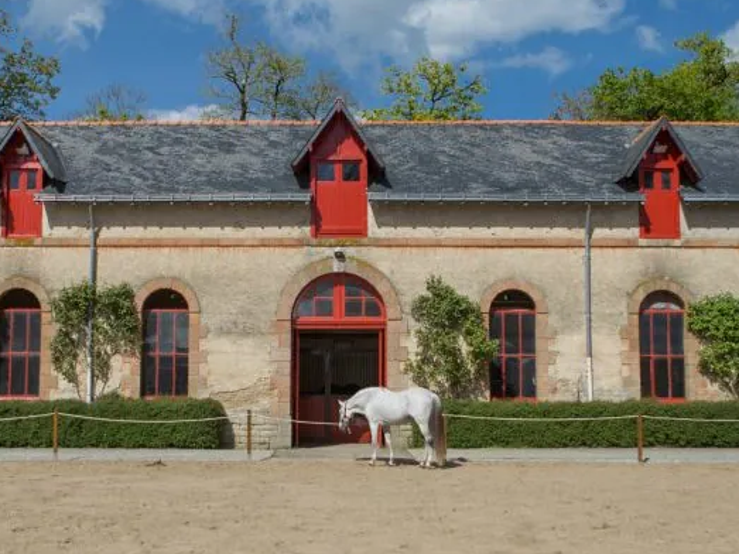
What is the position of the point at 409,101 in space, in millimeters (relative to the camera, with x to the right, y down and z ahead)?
(1670, -7558, 38982)

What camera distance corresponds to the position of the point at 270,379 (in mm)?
18599

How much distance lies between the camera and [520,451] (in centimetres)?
1728

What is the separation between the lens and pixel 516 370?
19.2 metres

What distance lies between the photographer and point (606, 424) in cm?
1774

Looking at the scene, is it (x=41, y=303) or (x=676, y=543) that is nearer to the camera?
(x=676, y=543)

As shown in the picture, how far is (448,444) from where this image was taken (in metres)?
17.7

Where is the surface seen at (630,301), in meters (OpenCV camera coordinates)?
(5.43, 0.51, 19.25)

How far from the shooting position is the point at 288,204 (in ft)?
62.5

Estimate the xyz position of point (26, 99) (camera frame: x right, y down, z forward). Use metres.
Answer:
(-14.31, -7.38, 36.98)

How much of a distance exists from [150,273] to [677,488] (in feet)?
36.0

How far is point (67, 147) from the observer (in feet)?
67.1

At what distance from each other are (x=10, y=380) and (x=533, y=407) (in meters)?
10.8

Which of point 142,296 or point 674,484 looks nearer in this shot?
point 674,484

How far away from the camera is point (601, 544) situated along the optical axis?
966cm

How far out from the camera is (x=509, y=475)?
14.5m

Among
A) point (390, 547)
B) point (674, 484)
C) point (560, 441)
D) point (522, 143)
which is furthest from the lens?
point (522, 143)

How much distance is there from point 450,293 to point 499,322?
1377mm

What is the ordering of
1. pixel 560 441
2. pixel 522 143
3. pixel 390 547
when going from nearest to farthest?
pixel 390 547
pixel 560 441
pixel 522 143

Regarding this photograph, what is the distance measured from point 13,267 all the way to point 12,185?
179cm

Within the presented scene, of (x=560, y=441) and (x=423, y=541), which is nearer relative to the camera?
(x=423, y=541)

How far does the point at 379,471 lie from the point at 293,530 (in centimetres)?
507

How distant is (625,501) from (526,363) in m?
7.09
